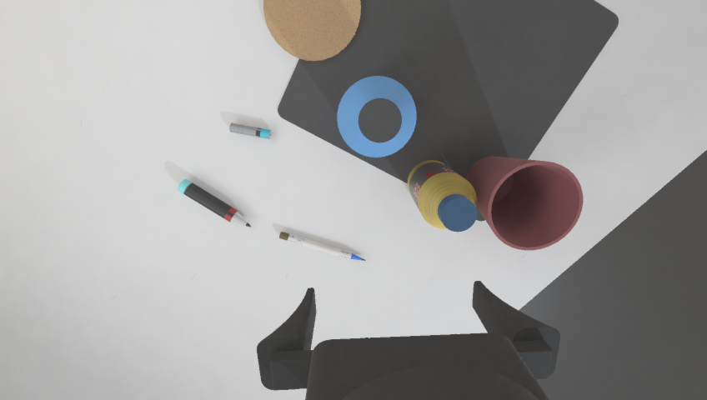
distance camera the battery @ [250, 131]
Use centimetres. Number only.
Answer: 37.0
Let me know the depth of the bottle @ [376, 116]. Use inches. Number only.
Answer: 9.1
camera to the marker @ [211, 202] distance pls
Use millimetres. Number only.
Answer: 389
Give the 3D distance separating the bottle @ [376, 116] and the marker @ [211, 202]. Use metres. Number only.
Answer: 0.247
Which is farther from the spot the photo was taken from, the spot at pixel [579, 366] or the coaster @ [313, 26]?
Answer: spot at pixel [579, 366]
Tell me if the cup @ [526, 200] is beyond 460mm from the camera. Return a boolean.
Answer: False
